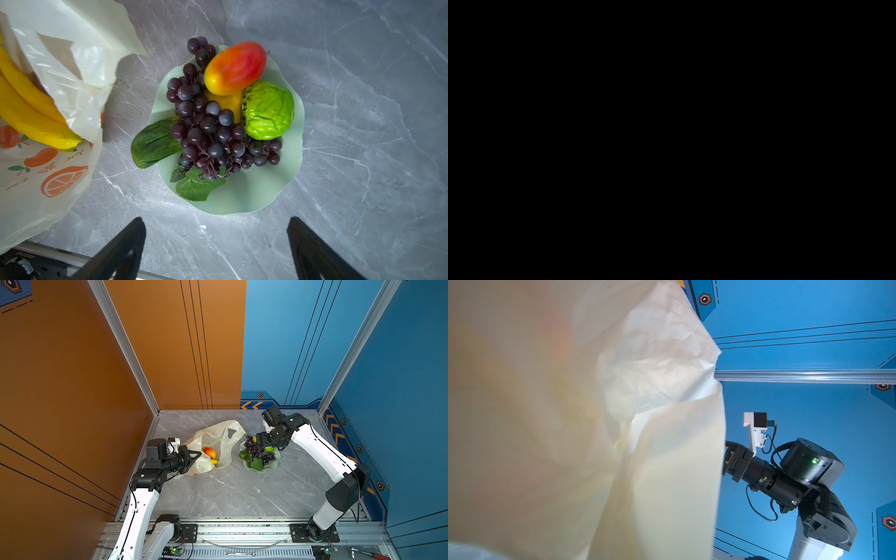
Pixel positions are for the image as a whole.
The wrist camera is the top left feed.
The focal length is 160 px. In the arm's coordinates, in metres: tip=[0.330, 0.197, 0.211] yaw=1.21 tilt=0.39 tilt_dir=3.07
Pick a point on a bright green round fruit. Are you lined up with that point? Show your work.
Bright green round fruit: at (267, 111)
Spot straight below the gripper: (229, 154)
Error right in the image ≈ 0.048 m
Error up in the image ≈ 0.068 m
Image right, in the arm's axes = (cos(yaw), sin(yaw)) = (cos(1.21), sin(1.21)) = (0.353, 0.936)
Image up, in the arm's axes = (-sin(yaw), cos(yaw)) = (-0.936, 0.353)
Move = error right × image right + error up × image up = 0.048 × (0.353, 0.936) + 0.068 × (-0.936, 0.353) = (-0.047, 0.069) m
New position = tip + move = (0.330, 0.197) + (-0.047, 0.069) = (0.283, 0.266) m
Length of the move = √((-0.047)² + 0.069²) = 0.083 m
Lined up (within 0.02 m)? 0.083 ≥ 0.02, so no
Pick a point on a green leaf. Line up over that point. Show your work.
Green leaf: at (196, 186)
Spot straight below the gripper: (229, 154)
Error right in the image ≈ -0.045 m
Error up in the image ≈ -0.032 m
Image right, in the arm's axes = (cos(yaw), sin(yaw)) = (cos(1.21), sin(1.21)) = (0.353, 0.936)
Image up, in the arm's axes = (-sin(yaw), cos(yaw)) = (-0.936, 0.353)
Move = error right × image right + error up × image up = -0.045 × (0.353, 0.936) + (-0.032) × (-0.936, 0.353) = (0.014, -0.053) m
New position = tip + move = (0.330, 0.197) + (0.014, -0.053) = (0.344, 0.144) m
Length of the move = √(0.014² + (-0.053)²) = 0.055 m
Lined up before the move (within 0.02 m)? 0.055 ≥ 0.02, so no
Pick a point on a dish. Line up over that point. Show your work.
Dish: at (254, 194)
Spot straight below the gripper: (229, 154)
Error right in the image ≈ 0.042 m
Error up in the image ≈ -0.049 m
Image right, in the arm's axes = (cos(yaw), sin(yaw)) = (cos(1.21), sin(1.21)) = (0.353, 0.936)
Image up, in the arm's axes = (-sin(yaw), cos(yaw)) = (-0.936, 0.353)
Move = error right × image right + error up × image up = 0.042 × (0.353, 0.936) + (-0.049) × (-0.936, 0.353) = (0.061, 0.022) m
New position = tip + move = (0.330, 0.197) + (0.061, 0.022) = (0.391, 0.219) m
Length of the move = √(0.061² + 0.022²) = 0.065 m
Lined up before the move (within 0.02 m)? 0.065 ≥ 0.02, so no
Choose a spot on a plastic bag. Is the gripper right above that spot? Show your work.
Plastic bag: at (43, 198)
Spot straight below the gripper: (229, 154)
Error right in the image ≈ -0.237 m
Error up in the image ≈ -0.037 m
Image right, in the arm's axes = (cos(yaw), sin(yaw)) = (cos(1.21), sin(1.21)) = (0.353, 0.936)
Image up, in the arm's axes = (-sin(yaw), cos(yaw)) = (-0.936, 0.353)
Move = error right × image right + error up × image up = -0.237 × (0.353, 0.936) + (-0.037) × (-0.936, 0.353) = (-0.049, -0.235) m
New position = tip + move = (0.330, 0.197) + (-0.049, -0.235) = (0.281, -0.038) m
Length of the move = √((-0.049)² + (-0.235)²) = 0.240 m
Lined up (within 0.02 m)? 0.240 ≥ 0.02, so no
